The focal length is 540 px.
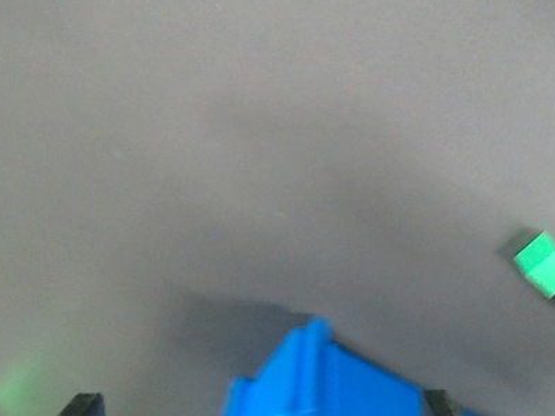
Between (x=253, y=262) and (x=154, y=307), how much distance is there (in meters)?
0.12

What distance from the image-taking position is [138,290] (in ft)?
1.84

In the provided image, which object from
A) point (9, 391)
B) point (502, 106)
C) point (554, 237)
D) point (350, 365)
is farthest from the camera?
point (9, 391)

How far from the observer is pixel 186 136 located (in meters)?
0.48

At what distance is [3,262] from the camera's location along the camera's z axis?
0.56 m

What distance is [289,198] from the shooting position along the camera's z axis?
49.9 cm

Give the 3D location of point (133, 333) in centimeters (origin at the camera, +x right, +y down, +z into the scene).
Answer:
(-15.5, 13.6, 58.5)

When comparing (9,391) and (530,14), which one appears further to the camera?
(9,391)

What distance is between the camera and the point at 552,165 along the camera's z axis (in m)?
0.46

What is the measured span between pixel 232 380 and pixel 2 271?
271mm

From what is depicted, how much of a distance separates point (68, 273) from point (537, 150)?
1.533 feet

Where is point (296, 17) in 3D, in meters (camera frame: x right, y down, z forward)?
(0.015, -0.152, 0.432)

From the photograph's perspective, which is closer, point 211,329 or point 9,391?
point 211,329

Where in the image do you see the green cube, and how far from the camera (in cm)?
(545, 264), 46.4 cm

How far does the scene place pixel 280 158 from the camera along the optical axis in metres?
0.48

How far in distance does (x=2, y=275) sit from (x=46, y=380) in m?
0.14

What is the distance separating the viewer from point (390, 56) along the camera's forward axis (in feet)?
1.43

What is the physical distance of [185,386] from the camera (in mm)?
610
